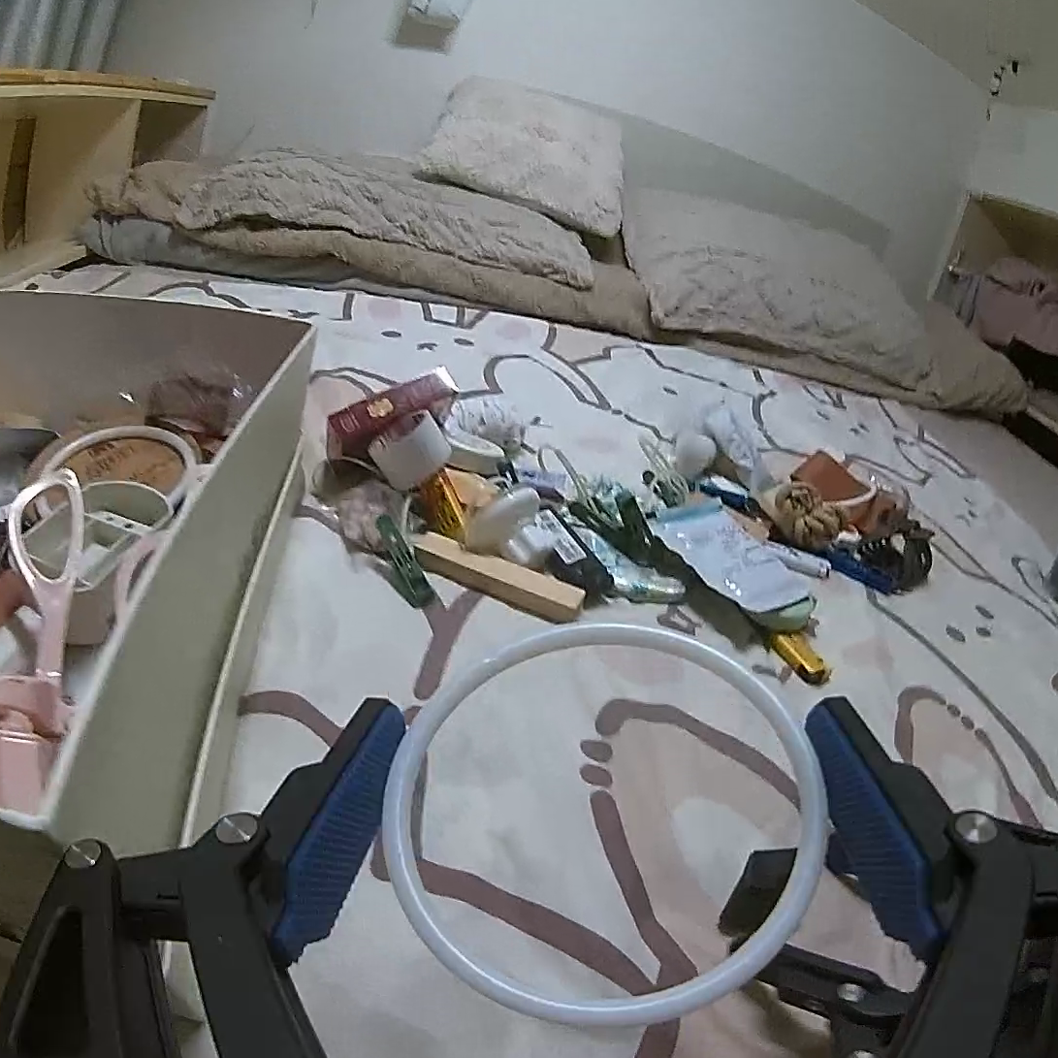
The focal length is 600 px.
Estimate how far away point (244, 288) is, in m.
0.615
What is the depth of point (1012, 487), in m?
0.831
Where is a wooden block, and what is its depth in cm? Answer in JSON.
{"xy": [538, 593], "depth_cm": 30.9}
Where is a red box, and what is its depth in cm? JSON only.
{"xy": [350, 432], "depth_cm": 33.6}
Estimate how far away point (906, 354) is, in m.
1.072
